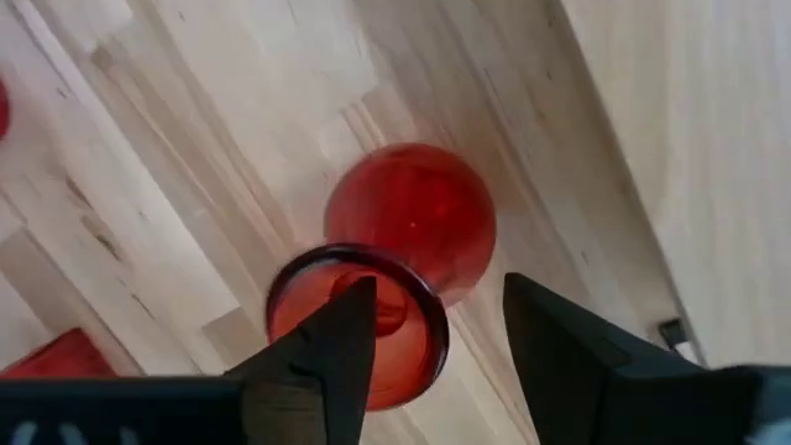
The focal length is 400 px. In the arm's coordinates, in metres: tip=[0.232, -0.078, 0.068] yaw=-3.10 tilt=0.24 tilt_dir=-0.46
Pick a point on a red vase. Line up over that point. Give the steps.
Red vase: at (410, 224)
Going straight down, the gripper lands at: (441, 291)
Gap right in the image ≈ -0.012 m
Gap up in the image ≈ 0.013 m
Image right, in the arm's axes = (cos(yaw), sin(yaw)) = (cos(-3.10), sin(-3.10)) = (-0.999, -0.042)
Image up, in the arm's axes = (-sin(yaw), cos(yaw)) = (0.042, -0.999)
Move = gap right × image right + gap up × image up = -0.012 × (-0.999, -0.042) + 0.013 × (0.042, -0.999) = (0.013, -0.012) m
Goal = tip + move = (0.232, -0.078) + (0.013, -0.012) = (0.245, -0.090) m
Length of the move = √(0.013² + (-0.012)²) = 0.018 m
Lined up already (within 0.02 m)? 0.018 < 0.02, so yes
